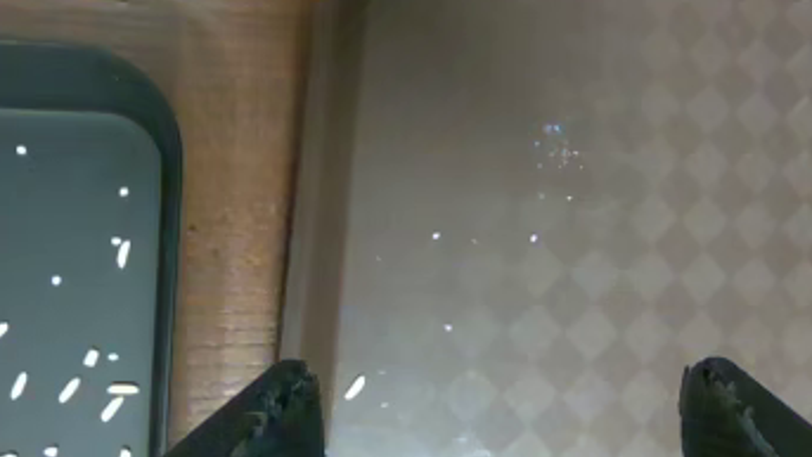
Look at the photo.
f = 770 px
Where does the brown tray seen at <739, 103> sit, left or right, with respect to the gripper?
Right.
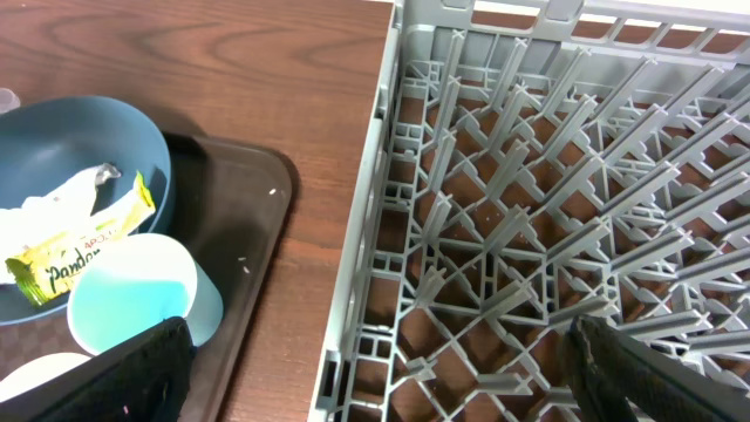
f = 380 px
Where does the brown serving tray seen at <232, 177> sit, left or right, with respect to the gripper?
Left.
